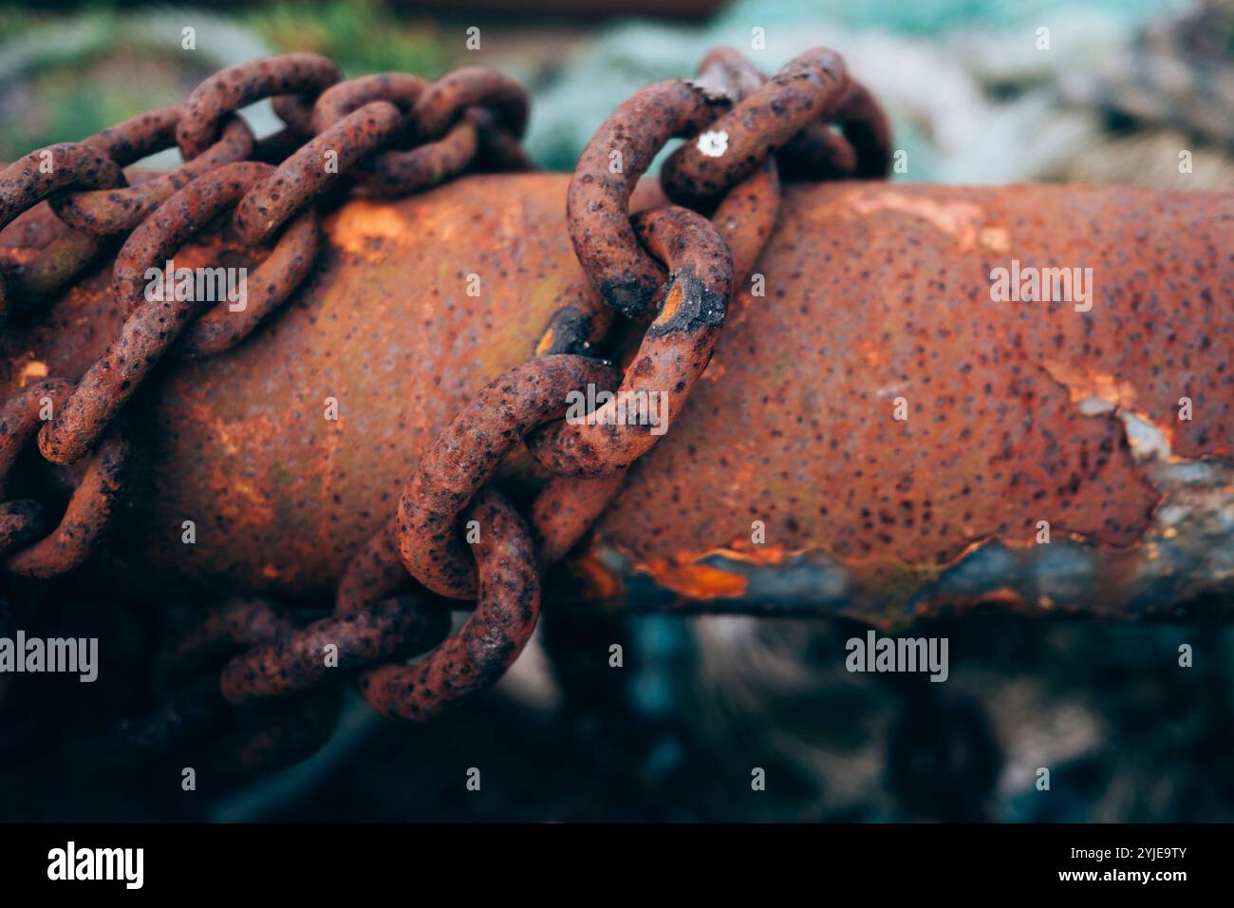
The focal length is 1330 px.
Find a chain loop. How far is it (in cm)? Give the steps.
Location: (157, 312)
Edges: (48, 459), (260, 164)
Size in pixels = √((260 - 48)² + (459 - 164)²) = 363 px
Real size ≈ 7.0 cm
Distance = focal length · real size / size in pixels = 1330 · 7.0 / 363 = 25.6 cm
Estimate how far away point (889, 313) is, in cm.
26.8
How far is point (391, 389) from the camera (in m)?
0.27
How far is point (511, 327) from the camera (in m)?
0.27
